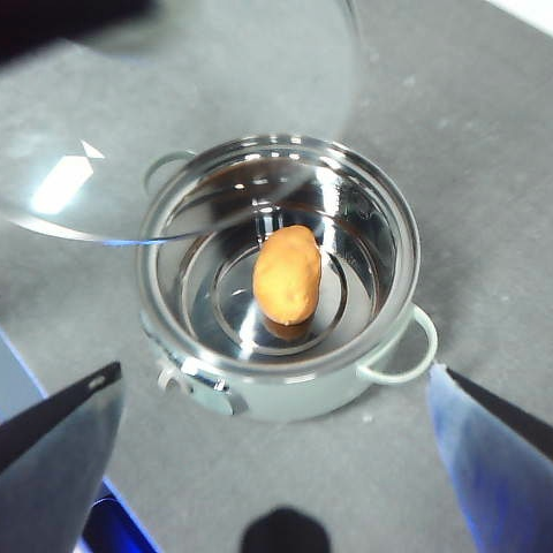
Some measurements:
**To grasp the orange-brown potato, what opening width is needed? Reply in plain English.**
I'd say 5.9 centimetres.

**If I'm looking through this camera, how far away is the orange-brown potato? Reply in plain English.**
About 44.9 centimetres.

**Estimate depth: the lid. Reply in plain English.**
I'd say 68.8 centimetres.

**For this image, determine the depth of the pot. Reply in plain English.**
The pot sits about 41.1 centimetres away.

